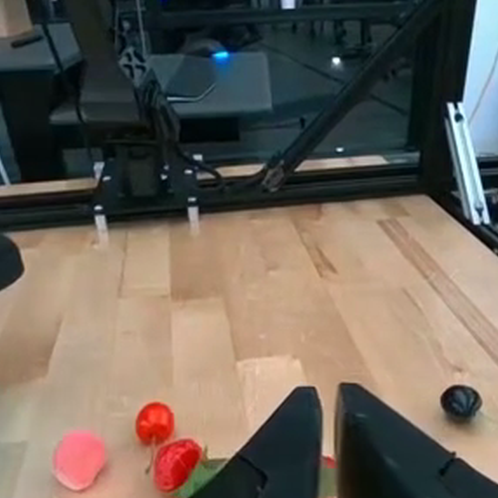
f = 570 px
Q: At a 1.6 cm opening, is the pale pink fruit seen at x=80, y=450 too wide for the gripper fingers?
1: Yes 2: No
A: 1
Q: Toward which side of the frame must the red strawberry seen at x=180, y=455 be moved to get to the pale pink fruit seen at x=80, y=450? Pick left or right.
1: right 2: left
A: 2
